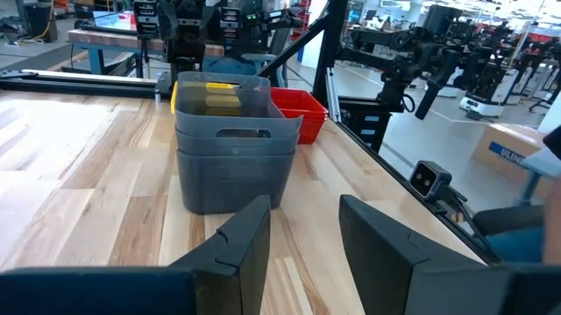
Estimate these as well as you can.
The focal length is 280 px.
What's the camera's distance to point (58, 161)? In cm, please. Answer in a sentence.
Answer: The camera sees point (58, 161) at a depth of 40.2 cm.
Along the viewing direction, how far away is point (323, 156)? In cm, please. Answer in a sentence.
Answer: The z-distance from the camera to point (323, 156) is 54.2 cm.
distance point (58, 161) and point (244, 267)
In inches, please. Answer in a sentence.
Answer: The 3D distance between point (58, 161) and point (244, 267) comes to 18.2 in.
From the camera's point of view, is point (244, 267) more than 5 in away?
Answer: No.
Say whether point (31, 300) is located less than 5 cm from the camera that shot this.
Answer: Yes.
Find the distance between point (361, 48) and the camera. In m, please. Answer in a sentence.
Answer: The distance from the camera to point (361, 48) is 0.815 m.
